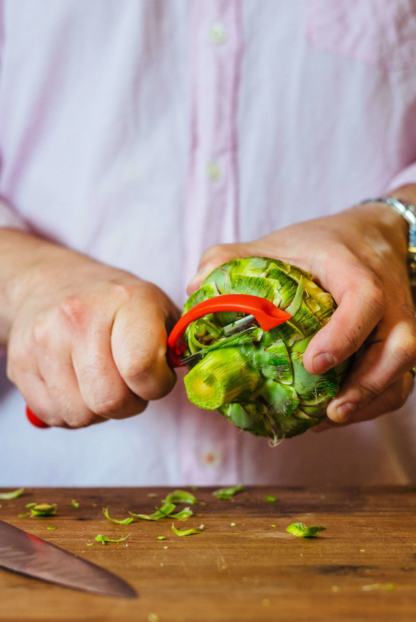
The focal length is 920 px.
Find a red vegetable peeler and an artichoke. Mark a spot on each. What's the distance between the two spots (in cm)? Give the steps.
Red vegetable peeler: at (229, 333), depth: about 53.2 cm
Artichoke: at (261, 355), depth: about 52.8 cm
Offset across the image: about 2.2 cm
Depth offset = 53.2 - 52.8 = 0.4 cm
Distance = sqrt(offset across the image^2 + depth offset^2) = sqrt(2.2^2 + 0.4^2) = 2.2 cm
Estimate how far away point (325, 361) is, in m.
0.496
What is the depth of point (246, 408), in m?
0.554
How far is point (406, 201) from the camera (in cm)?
65.5
